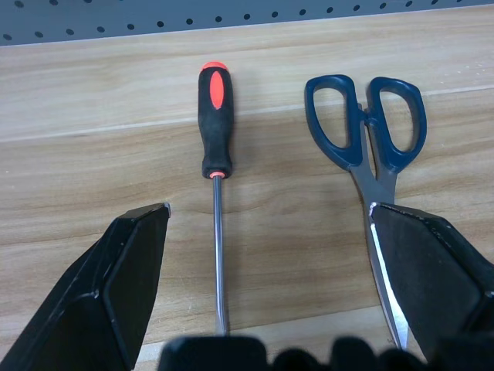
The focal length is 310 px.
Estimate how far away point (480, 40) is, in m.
0.24
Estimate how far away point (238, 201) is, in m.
0.18
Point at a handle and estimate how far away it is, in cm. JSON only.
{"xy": [347, 158], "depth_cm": 18.5}
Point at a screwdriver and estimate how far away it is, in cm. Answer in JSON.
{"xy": [214, 114], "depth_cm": 18.4}
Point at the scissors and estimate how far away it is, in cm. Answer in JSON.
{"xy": [376, 188], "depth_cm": 18.0}
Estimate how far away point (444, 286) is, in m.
0.07
